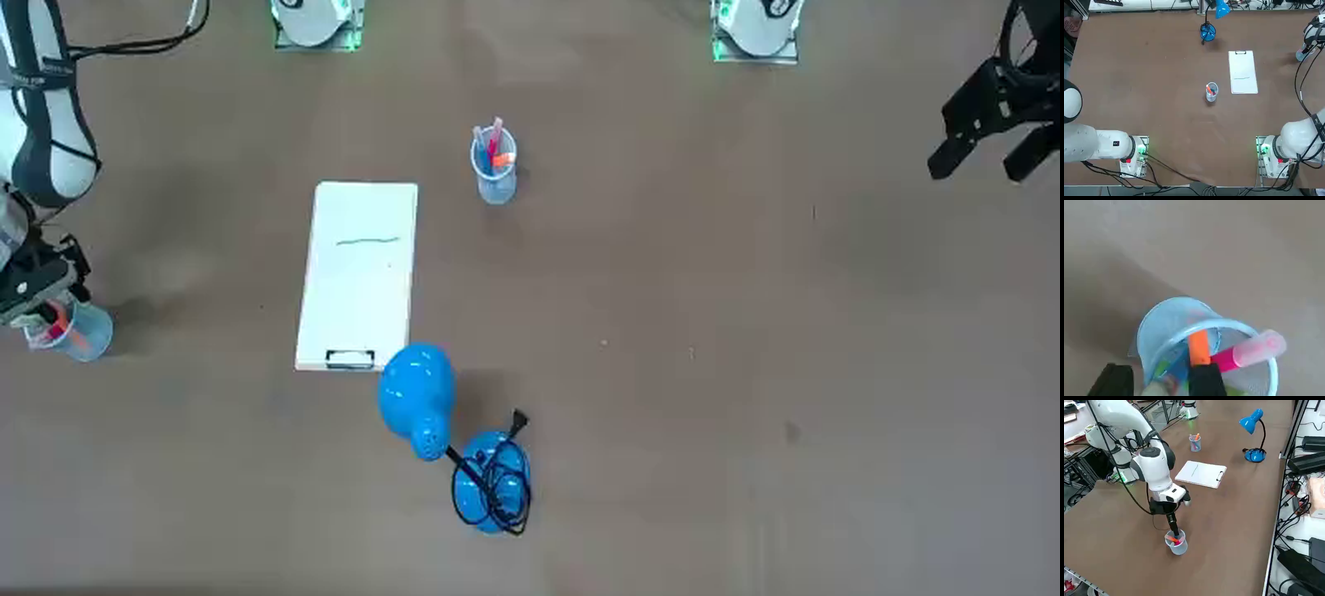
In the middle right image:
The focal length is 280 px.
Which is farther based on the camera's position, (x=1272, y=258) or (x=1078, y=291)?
(x=1272, y=258)

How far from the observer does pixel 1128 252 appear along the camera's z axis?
0.238 metres

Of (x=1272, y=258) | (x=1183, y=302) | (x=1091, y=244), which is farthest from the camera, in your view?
(x=1272, y=258)

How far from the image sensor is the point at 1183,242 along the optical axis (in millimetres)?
250

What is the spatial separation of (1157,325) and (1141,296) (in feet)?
0.103

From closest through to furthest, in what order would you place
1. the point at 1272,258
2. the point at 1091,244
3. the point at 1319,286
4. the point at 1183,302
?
the point at 1091,244, the point at 1183,302, the point at 1272,258, the point at 1319,286

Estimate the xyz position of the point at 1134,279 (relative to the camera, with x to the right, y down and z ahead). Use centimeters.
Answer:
(-5.3, -1.6, 24.4)

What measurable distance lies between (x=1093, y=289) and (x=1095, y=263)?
0.023m

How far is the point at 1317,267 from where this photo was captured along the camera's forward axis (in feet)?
0.961

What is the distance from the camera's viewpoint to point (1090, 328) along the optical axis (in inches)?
9.53

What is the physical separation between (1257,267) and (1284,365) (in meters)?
0.112

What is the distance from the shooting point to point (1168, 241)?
24.6cm

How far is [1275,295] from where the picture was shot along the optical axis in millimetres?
286

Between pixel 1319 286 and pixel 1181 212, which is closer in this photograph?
pixel 1181 212

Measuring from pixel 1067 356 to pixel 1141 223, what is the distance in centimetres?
13.2

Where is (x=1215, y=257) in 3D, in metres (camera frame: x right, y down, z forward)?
(0.019, -0.037, 0.260)

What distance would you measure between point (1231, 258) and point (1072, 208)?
0.475 feet

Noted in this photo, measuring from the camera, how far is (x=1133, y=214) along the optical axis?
0.765 ft

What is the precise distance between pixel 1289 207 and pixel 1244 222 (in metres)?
0.049

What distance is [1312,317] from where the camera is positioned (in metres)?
0.303

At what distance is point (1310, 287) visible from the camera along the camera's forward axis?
29.5 cm

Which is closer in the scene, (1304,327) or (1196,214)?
(1196,214)

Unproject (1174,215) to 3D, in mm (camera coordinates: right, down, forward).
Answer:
(-18, -72, 243)
